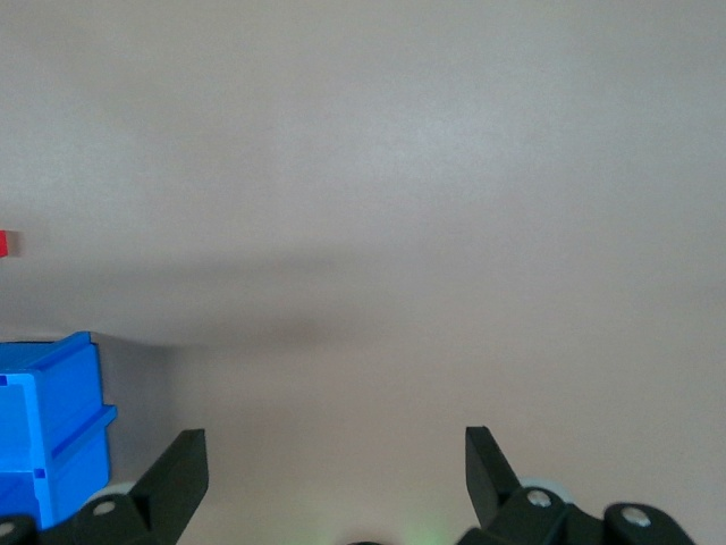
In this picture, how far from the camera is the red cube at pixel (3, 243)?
60.3 centimetres or so.

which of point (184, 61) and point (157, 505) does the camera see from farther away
Point (184, 61) lies farther out.

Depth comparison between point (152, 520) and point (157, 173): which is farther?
Point (157, 173) is farther.

